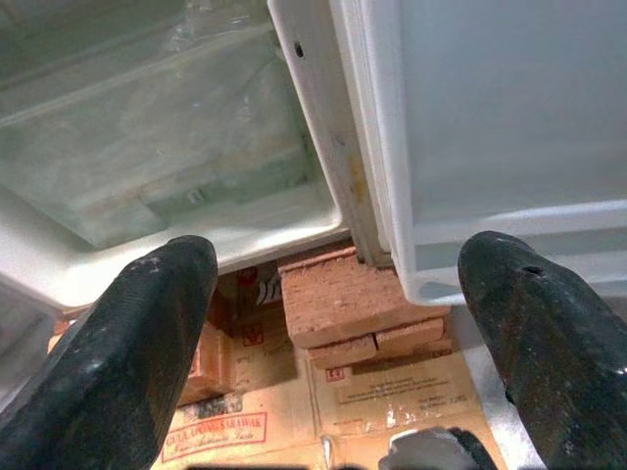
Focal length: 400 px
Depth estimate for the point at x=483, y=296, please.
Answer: 8.8 centimetres
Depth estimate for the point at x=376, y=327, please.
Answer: 52.0 centimetres
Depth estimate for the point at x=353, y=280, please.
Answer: 51.6 centimetres
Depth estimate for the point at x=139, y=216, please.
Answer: 54.8 centimetres
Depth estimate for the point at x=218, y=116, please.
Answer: 44.2 centimetres
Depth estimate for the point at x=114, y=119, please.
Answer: 42.5 centimetres
